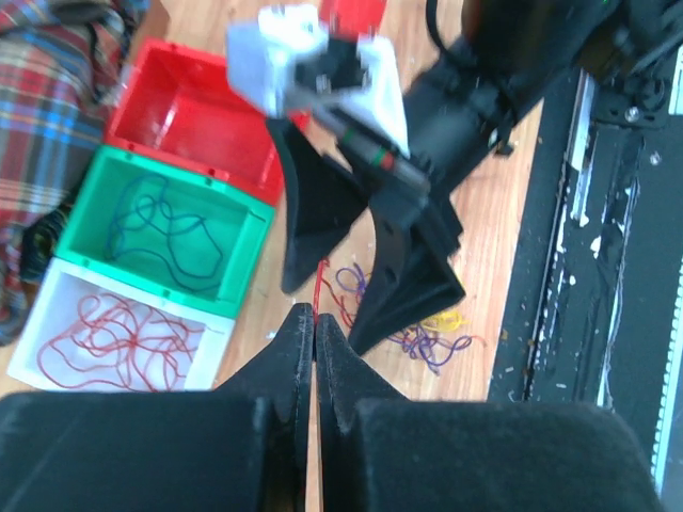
Query: So how far away from us is pixel column 676, row 196 in this picture?
Result: Pixel column 676, row 196 appears at a camera distance of 475 mm.
Query: Compare the depth of pixel column 19, row 34 and pixel column 577, row 269; which is closer to the camera?
Result: Checking pixel column 19, row 34 against pixel column 577, row 269, the one with less depth is pixel column 19, row 34.
Query: Is pixel column 402, row 136 less than 300 mm from the camera? (Y/N)
Result: Y
Query: Which of pixel column 245, row 60 or pixel column 18, row 64 is the shorter distance from the camera?
Result: Between pixel column 245, row 60 and pixel column 18, row 64, the one more in the foreground is pixel column 245, row 60.
Query: i need the depth for pixel column 432, row 474
Result: The picture puts pixel column 432, row 474 at a depth of 31 mm.
Query: what's the real distance pixel column 432, row 474 to pixel column 676, row 196
Result: The direct distance between pixel column 432, row 474 and pixel column 676, row 196 works out to 557 mm.
Query: Report the point-to-point distance between pixel column 18, row 64 and pixel column 402, row 136.
Result: The direct distance between pixel column 18, row 64 and pixel column 402, row 136 works out to 372 mm.
